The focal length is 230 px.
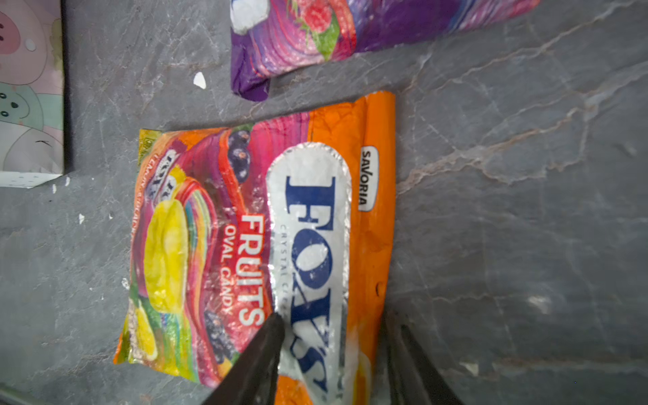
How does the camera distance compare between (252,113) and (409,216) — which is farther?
(252,113)

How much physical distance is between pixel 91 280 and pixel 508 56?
318mm

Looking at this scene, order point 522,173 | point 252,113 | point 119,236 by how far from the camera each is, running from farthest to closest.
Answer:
point 119,236 > point 252,113 > point 522,173

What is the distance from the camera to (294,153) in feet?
0.292

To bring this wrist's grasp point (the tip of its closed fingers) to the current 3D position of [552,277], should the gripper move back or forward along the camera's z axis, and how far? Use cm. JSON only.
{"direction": "back", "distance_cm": 1.8}

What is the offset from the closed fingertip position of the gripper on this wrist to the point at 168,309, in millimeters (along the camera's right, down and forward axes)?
(-78, 1, 15)

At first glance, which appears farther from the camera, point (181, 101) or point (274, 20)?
point (181, 101)

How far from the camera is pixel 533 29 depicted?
0.257 ft

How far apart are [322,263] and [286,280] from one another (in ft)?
0.053

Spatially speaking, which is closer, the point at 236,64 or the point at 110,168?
the point at 236,64

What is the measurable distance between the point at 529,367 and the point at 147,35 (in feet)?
0.897

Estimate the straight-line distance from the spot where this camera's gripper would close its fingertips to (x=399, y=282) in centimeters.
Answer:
3.3

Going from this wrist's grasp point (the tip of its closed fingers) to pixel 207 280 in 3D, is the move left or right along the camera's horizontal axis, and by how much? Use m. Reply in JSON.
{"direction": "left", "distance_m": 0.053}

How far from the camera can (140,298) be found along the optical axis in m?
0.119

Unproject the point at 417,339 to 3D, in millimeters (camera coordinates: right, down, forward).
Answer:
(35, 55, 93)

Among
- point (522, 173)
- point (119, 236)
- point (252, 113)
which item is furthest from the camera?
point (119, 236)

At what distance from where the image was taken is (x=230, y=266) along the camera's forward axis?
96 mm

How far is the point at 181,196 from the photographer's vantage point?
109 millimetres

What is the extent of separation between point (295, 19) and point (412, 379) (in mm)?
119

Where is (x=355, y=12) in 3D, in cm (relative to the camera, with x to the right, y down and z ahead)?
(0.7, -5.5, 7.4)

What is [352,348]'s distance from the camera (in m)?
0.083

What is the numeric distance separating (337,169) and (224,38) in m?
0.114

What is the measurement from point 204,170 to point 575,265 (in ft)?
0.474

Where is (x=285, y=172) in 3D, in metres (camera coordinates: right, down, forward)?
(-0.018, -0.008, 0.089)

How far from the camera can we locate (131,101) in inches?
6.83

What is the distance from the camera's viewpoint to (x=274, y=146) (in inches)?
3.66

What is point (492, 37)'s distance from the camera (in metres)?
0.083
